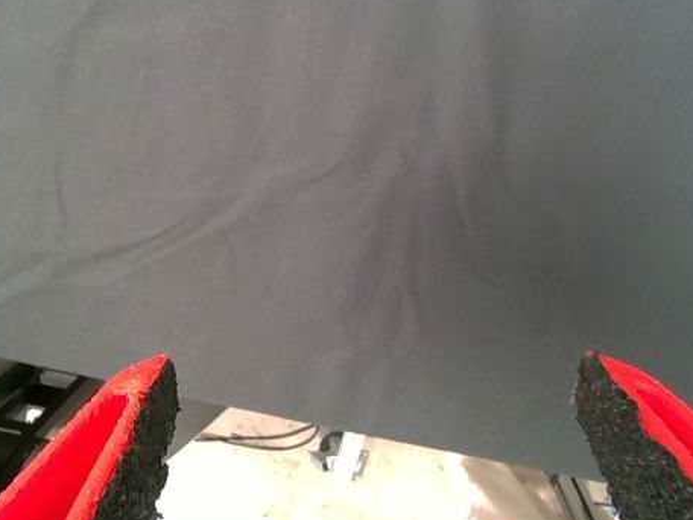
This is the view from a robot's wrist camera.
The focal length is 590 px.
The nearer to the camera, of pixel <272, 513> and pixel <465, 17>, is pixel <465, 17>.
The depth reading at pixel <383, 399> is 30 cm.
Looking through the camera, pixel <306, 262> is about 27 cm away.
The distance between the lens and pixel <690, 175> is 25 cm.
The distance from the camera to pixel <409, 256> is 27 cm.
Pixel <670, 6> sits 23 cm from the camera.
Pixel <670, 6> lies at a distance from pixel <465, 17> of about 8 cm.
